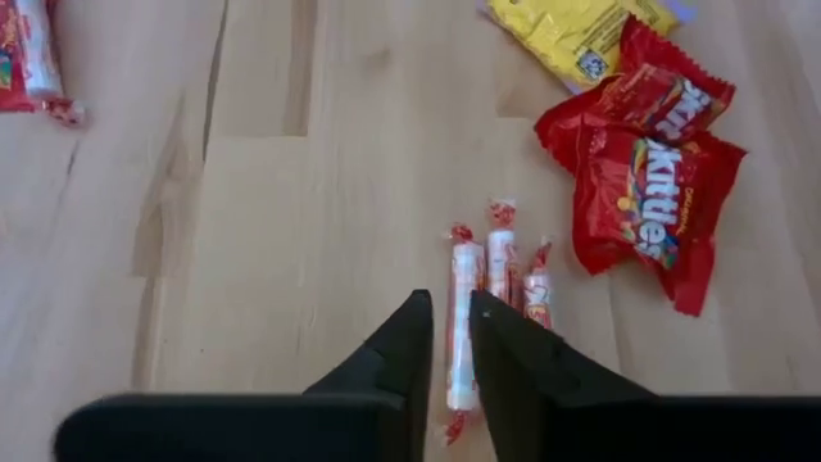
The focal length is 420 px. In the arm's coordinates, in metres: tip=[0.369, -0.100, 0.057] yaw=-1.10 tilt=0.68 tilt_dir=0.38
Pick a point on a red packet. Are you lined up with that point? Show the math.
Red packet: at (654, 186)
Where the gripper would land if lowered straight down: (429, 331)
Error right in the image ≈ 0.090 m
Error up in the image ≈ 0.055 m
Image right, in the arm's axes = (cos(yaw), sin(yaw)) = (cos(-1.10), sin(-1.10)) = (0.454, -0.891)
Image up, in the arm's axes = (-sin(yaw), cos(yaw)) = (0.891, 0.454)
Move = error right · image right + error up · image up = 0.090 · (0.454, -0.891) + 0.055 · (0.891, 0.454) = (0.090, -0.055) m
Target = tip + move = (0.369, -0.100) + (0.090, -0.055) = (0.459, -0.155) m
Length of the move = √(0.090² + (-0.055)²) = 0.105 m
Lined up (within 0.02 m)? 0.105 ≥ 0.02, so no
